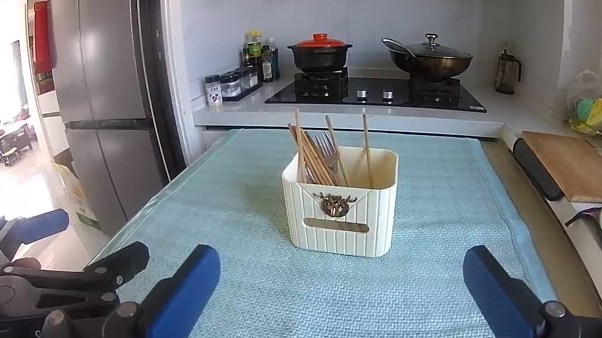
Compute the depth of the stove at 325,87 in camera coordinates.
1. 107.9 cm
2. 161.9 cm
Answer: 1
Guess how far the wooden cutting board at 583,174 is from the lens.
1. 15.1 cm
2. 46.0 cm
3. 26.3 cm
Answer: 2
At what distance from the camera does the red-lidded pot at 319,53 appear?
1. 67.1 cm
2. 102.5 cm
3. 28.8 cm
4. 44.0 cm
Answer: 2
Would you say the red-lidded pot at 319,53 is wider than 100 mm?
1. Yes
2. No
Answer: 1
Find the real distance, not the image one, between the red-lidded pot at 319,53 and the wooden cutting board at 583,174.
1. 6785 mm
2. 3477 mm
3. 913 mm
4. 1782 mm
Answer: 3
